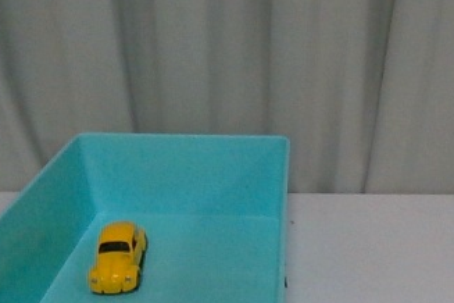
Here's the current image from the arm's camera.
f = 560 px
For my lab report, what is the width of the beetle toy? Measure in inches. Number only.
1.7
